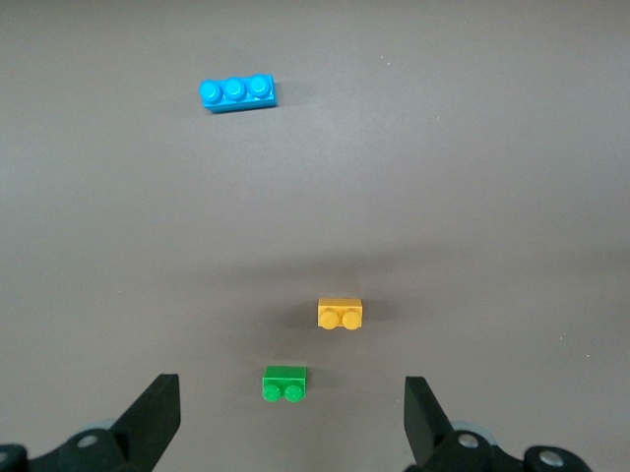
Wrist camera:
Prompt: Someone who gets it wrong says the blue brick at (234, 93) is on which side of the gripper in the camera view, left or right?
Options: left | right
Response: right

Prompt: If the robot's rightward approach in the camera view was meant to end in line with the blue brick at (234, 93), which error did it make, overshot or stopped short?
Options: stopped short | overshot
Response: overshot

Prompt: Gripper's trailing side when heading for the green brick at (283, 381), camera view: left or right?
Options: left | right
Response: right

